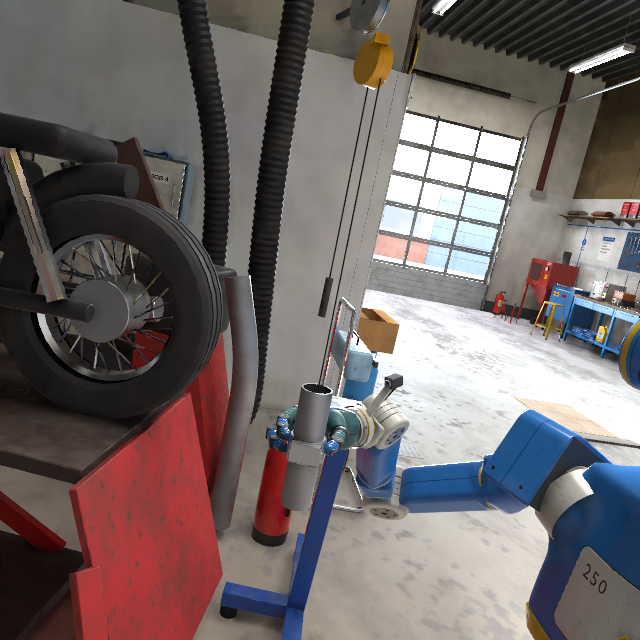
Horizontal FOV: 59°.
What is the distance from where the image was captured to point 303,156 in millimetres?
3570

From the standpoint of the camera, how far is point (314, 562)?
182.4 centimetres

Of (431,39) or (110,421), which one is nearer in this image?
(110,421)

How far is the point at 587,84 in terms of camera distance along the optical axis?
11.63 metres

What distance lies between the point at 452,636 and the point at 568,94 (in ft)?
39.54

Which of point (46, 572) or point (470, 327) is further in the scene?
point (470, 327)

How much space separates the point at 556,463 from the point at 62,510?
2.07 metres

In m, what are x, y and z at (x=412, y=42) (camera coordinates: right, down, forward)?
(0.610, -1.830, 3.709)

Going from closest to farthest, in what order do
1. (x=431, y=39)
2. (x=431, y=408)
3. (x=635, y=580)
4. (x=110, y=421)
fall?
(x=635, y=580), (x=110, y=421), (x=431, y=408), (x=431, y=39)

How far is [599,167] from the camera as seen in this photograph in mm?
11438

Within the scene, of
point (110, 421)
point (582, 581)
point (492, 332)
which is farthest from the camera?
point (492, 332)

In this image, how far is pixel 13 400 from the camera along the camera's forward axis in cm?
153.5

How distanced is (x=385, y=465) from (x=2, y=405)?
3.529ft

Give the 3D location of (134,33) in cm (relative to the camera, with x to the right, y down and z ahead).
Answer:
(-109.0, -168.3, 330.5)

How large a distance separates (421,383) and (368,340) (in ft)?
4.55

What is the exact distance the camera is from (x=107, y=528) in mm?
1314

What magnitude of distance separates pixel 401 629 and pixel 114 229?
1.68 metres

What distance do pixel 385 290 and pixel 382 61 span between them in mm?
9013

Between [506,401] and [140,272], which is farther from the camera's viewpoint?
[506,401]

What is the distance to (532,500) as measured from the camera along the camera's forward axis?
2.941ft

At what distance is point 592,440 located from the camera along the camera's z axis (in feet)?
15.37

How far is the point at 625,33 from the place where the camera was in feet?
29.94

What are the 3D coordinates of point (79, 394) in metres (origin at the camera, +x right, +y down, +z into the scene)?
(-0.645, 0.200, 1.509)
